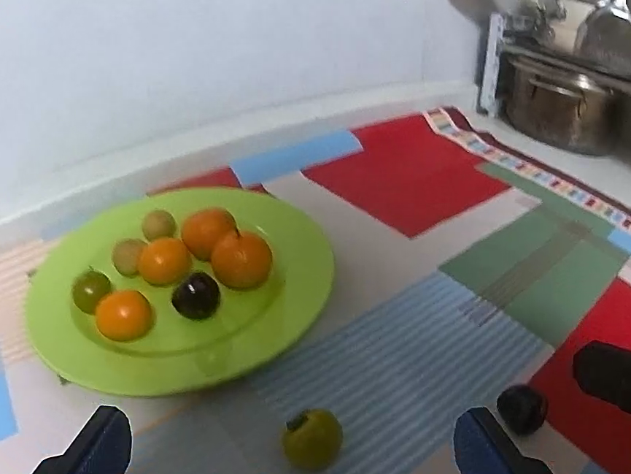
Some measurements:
Prompt: In Hebrew reading order, which of the loose dark fruit at [521, 407] or the loose green fruit at [313, 437] would be read last?
Response: the loose green fruit

Prompt: Spin the picture half a turn in its own plane. Which side of the loose green fruit at [313, 437] is the loose dark fruit at [521, 407] on then, right or left?
Response: left

